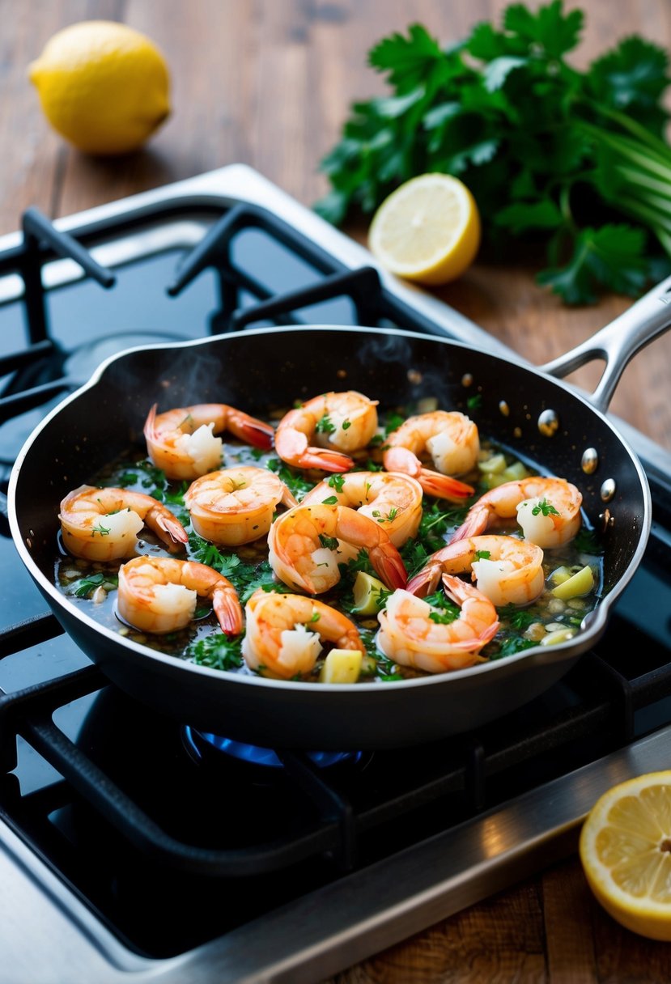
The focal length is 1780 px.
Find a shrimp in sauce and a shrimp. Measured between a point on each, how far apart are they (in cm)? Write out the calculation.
Shrimp in sauce: pixel (324, 549), depth ≈ 71.8 cm
Shrimp: pixel (488, 569), depth ≈ 71.3 cm
Offset across the image ≈ 6.6 cm
Depth offset = 71.8 − 71.3 = 0.5 cm
Distance = √(offset across the image² + depth offset²) = √(6.6² + 0.5²) = 6.6 cm
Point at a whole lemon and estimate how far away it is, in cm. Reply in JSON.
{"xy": [103, 86], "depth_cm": 102.9}
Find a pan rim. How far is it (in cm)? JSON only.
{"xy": [346, 688], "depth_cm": 61.1}
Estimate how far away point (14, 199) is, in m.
1.07
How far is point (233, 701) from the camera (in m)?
0.63
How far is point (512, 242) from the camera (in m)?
1.04
